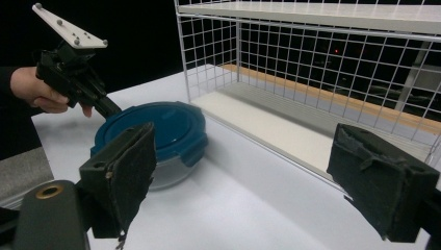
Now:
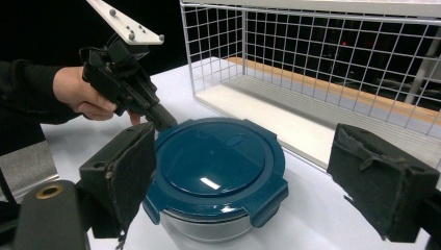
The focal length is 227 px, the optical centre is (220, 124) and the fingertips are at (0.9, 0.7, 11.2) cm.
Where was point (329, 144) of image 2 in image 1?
[320, 148]
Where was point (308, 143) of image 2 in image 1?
[299, 147]
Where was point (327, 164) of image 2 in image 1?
[319, 166]
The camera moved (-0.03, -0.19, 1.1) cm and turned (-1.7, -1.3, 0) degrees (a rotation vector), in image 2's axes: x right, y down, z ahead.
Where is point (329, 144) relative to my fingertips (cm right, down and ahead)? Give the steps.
In image 1: (320, 148)
Lens distortion: small
With the camera's turn undone = (320, 148) rotated by (1.7, 1.3, 0) degrees = (326, 141)
Parallax in x = 326 − 329 = -3 px, too small to triangulate
Depth ≈ 32.6 cm
Right of the camera ≈ 15.8 cm
Down from the camera ≈ 2.8 cm
From the fingertips = (right, down, depth) − fingertips = (15.8, 2.8, 32.6) − (0.9, 0.7, 11.2) = (14.9, 2.1, 21.4) cm
Between the fingers? no
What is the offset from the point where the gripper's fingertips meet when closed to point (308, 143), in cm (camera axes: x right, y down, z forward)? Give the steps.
In image 1: (299, 147)
Lens distortion: small
With the camera's turn undone = (299, 147) rotated by (1.7, 1.3, 0) degrees = (305, 140)
Parallax in x = 305 − 308 = -3 px, too small to triangulate
Depth ≈ 33.0 cm
Right of the camera = (x − centre x) × depth / focal length = (308 − 220) × 33.0 / 227 = 12.8 cm
Down from the camera = (y − centre y) × depth / focal length = (143 − 124) × 33.0 / 227 = 2.8 cm
From the fingertips = (right, down, depth) − fingertips = (12.8, 2.8, 33.0) − (0.9, 0.7, 11.2) = (11.9, 2.1, 21.8) cm
Between the fingers? no
